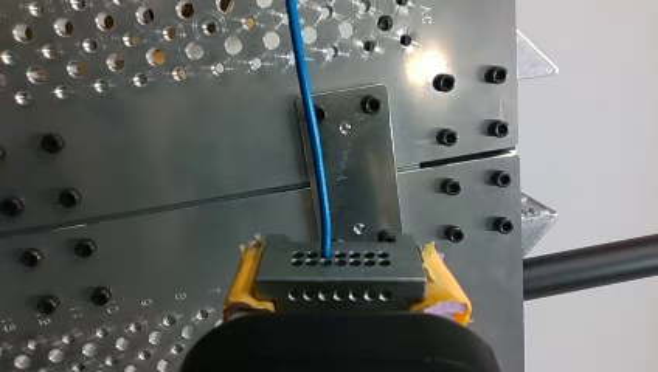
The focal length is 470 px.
How much further away from here is pixel (511, 202) than pixel (415, 279)?
Behind pixel (415, 279), at a greater camera distance, sits pixel (511, 202), by 0.171 meters.
Looking at this photo, what's the depth of pixel (179, 135)?
The camera depth at pixel (179, 135) is 0.252 meters.
What's the depth of the small metal plate at (365, 169) in this frame?
From the lens, the small metal plate at (365, 169) is about 0.262 meters away.
